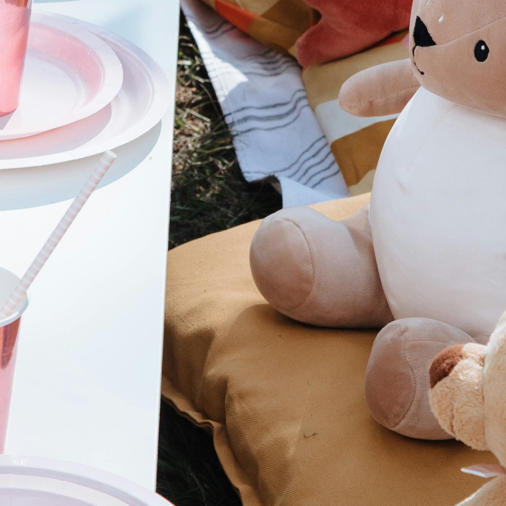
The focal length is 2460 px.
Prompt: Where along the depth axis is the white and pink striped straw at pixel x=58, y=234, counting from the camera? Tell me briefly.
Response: 1.23 metres.

